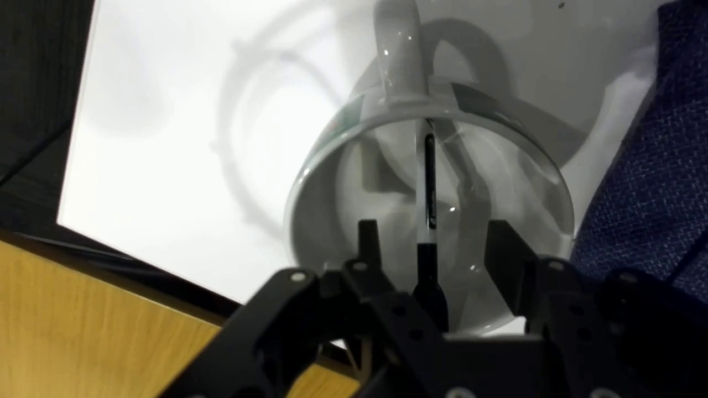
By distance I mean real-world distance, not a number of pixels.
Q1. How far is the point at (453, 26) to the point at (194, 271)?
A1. around 244 mm

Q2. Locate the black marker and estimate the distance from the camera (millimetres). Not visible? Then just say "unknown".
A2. (427, 220), 179 mm

